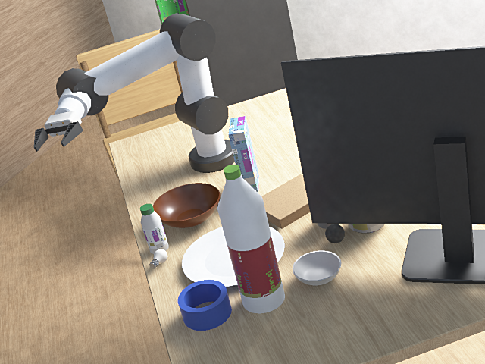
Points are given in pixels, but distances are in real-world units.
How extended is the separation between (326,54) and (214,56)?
2.651ft

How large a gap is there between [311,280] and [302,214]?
0.286 m

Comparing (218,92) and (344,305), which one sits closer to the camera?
(344,305)

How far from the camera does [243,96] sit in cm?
398.5

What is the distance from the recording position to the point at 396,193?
150.1 cm

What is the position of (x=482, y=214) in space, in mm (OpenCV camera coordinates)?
(461, 62, 1467)

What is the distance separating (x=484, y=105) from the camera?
1347mm

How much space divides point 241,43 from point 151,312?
152.5cm

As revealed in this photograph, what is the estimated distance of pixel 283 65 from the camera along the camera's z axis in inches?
56.15

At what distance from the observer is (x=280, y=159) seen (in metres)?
2.047

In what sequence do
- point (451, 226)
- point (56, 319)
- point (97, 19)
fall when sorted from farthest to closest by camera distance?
point (97, 19)
point (56, 319)
point (451, 226)

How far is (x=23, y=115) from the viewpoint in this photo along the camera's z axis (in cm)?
434.1

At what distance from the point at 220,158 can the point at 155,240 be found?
0.379 metres

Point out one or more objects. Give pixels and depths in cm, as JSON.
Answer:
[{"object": "bowl", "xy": [187, 205], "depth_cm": 192.5}]

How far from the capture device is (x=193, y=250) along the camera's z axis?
68.35 inches

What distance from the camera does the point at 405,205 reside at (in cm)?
151.0

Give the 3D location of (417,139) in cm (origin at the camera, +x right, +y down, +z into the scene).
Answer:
(32.7, -8.0, 142.3)

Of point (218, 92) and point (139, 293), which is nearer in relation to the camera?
point (139, 293)
